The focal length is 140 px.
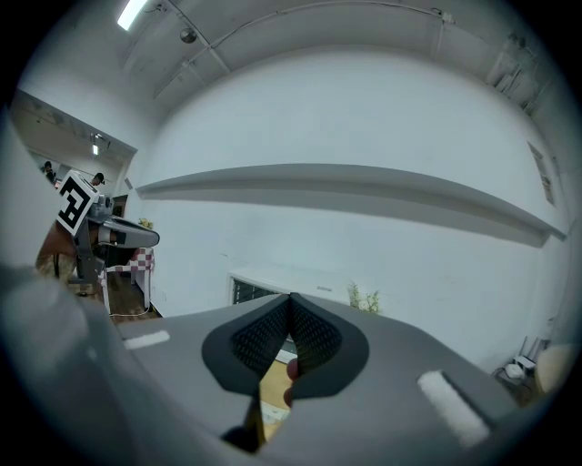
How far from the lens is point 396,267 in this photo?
0.53 metres

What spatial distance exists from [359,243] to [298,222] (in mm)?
313

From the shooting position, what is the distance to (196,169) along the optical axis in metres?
0.79

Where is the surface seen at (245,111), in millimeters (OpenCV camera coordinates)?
(-301, -763, 706)

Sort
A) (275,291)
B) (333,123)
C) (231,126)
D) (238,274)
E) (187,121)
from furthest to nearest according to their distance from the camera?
(187,121) → (231,126) → (333,123) → (238,274) → (275,291)

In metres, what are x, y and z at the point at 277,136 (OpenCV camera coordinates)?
(-0.068, -0.458, 0.609)

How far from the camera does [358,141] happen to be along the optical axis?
19.30 inches

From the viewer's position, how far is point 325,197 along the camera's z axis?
67.1 centimetres

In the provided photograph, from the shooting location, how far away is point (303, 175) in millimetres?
663

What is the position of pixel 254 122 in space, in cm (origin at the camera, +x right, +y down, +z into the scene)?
(-21.7, -62.2, 67.0)

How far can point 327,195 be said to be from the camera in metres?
0.67

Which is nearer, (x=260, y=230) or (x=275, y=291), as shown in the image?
(x=275, y=291)

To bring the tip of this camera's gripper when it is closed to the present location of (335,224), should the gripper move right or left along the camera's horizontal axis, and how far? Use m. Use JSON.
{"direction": "right", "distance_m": 0.216}

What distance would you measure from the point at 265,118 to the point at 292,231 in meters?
0.66

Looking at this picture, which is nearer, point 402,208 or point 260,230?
point 402,208

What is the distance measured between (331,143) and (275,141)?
269mm

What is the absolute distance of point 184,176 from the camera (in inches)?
33.63

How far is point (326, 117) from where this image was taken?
1.789 ft

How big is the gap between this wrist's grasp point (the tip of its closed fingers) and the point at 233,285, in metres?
0.45

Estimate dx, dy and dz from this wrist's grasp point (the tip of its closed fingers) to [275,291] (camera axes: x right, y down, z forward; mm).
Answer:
(-44, 142, 300)

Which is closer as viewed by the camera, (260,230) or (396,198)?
(396,198)

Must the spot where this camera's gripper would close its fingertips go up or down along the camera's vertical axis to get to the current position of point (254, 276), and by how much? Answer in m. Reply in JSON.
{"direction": "down", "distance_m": 0.115}

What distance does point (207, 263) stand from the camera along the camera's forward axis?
0.86 metres

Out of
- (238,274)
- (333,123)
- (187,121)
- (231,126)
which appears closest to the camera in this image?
(238,274)

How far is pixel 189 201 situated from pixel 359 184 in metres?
1.28

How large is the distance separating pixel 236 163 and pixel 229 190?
0.26 meters

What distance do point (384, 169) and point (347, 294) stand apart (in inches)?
19.09
